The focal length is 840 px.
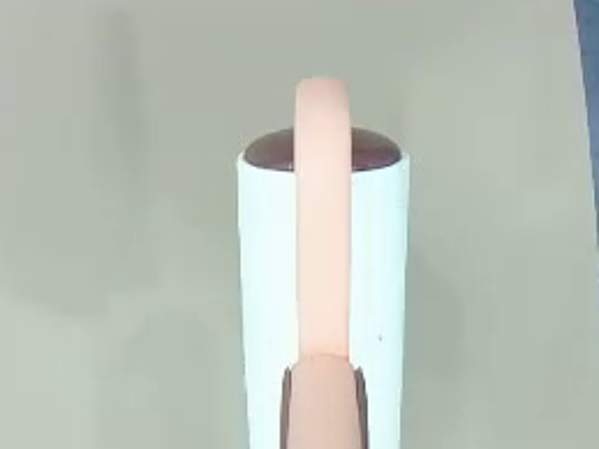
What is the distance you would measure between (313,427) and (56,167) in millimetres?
221

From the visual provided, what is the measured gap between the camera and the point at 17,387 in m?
0.35

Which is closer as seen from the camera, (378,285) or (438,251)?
(378,285)

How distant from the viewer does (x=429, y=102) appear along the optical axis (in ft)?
1.12

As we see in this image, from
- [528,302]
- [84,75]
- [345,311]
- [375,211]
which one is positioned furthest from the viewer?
[528,302]

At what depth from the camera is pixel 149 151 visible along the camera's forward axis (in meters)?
0.33

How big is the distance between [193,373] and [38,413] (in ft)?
0.24

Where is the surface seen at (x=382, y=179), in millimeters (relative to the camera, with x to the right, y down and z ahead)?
(19, -10, 192)

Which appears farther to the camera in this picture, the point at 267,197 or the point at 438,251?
the point at 438,251

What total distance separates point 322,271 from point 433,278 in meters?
0.20

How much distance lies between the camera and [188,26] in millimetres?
322

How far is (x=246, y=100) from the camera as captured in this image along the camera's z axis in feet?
1.09

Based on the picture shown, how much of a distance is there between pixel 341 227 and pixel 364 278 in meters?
0.03

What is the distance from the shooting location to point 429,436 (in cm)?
38.4

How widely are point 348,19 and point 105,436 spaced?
209mm

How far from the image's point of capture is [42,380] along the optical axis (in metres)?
0.35

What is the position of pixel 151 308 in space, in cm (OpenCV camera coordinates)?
(-6.3, 3.5, 34.9)

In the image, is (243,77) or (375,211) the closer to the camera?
(375,211)

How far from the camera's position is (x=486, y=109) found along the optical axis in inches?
13.65

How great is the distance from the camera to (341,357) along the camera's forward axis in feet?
0.53

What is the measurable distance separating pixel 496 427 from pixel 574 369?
0.05 m

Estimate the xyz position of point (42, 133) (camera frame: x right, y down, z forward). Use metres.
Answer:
(-0.103, -0.037, 0.324)

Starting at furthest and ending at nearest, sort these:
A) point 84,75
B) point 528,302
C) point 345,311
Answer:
point 528,302 > point 84,75 > point 345,311
